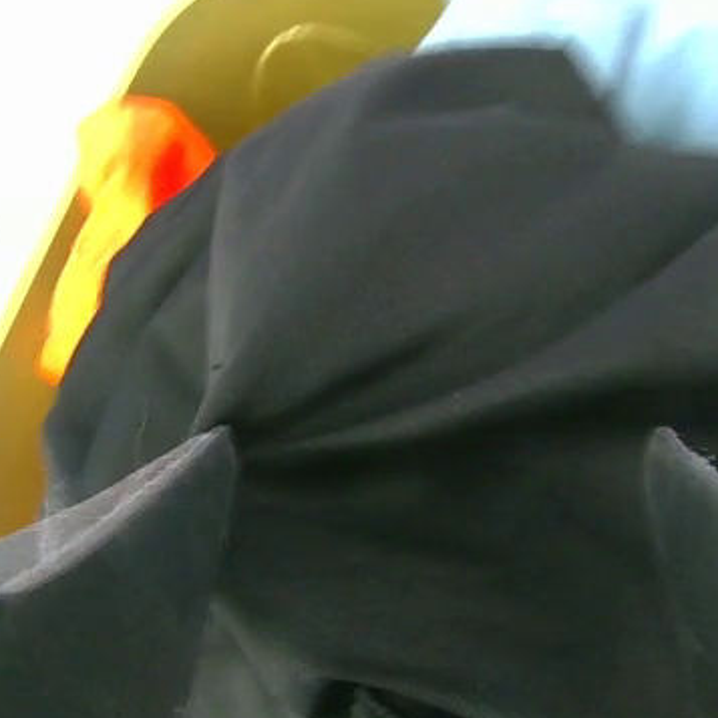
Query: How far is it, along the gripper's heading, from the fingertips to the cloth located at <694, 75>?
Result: 12.1 cm
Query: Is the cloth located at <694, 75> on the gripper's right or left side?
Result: right
